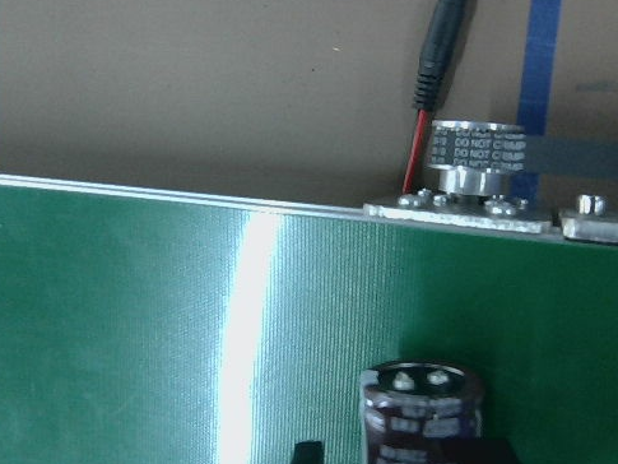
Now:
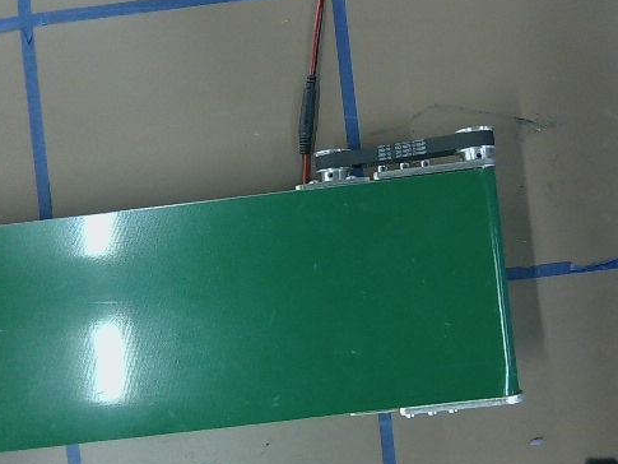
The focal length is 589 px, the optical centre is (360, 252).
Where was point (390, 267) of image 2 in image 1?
[551, 452]
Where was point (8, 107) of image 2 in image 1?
out of view
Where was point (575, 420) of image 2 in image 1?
out of view
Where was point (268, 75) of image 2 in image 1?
out of view
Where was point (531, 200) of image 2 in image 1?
out of view
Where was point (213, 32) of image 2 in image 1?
out of view
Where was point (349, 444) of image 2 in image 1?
out of view
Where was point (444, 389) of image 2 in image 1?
out of view
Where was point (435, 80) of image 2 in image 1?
out of view
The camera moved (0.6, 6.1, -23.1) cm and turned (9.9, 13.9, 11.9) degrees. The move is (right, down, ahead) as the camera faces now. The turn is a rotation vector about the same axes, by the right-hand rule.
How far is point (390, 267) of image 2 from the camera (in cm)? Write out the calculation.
In image 1: (551, 452)
Lens distortion: small
Without the rotation = (551, 452) rotated by (-9.9, -13.9, -11.9) degrees = (458, 527)
Shift in y = 527 − 267 = 260 px
Pixels from centre = 527 − 252 = 275 px
Depth = (focal length × move down − pixels from centre × move ahead) ÷ shift = (589 × 6.1 − 275 × (-23.1)) ÷ 260 = (3592.9 − (-6352.5)) ÷ 260 = 9945.4 ÷ 260 = 38.3 cm
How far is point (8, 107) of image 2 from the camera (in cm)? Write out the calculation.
In image 1: out of view, so can't triangulate
Depth by eye ≈ 44.9 cm
